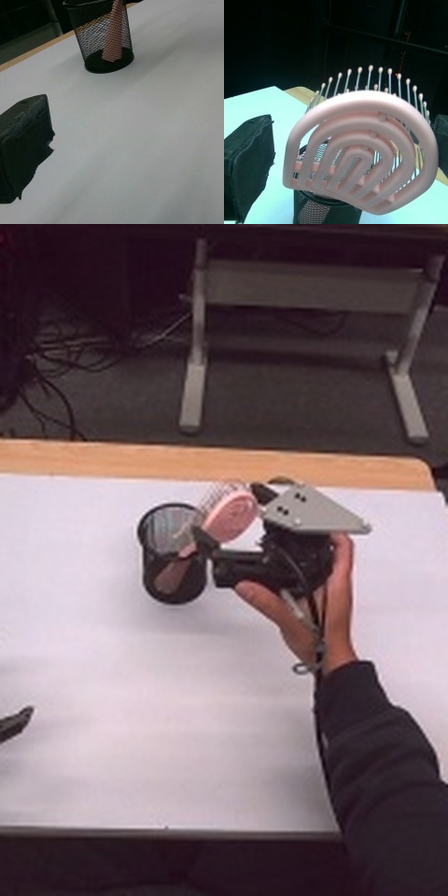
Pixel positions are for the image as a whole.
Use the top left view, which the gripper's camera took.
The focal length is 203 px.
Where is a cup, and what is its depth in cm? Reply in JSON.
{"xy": [104, 37], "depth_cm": 28.0}
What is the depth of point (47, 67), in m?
0.368
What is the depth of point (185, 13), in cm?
48.7
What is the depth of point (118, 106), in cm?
24.5
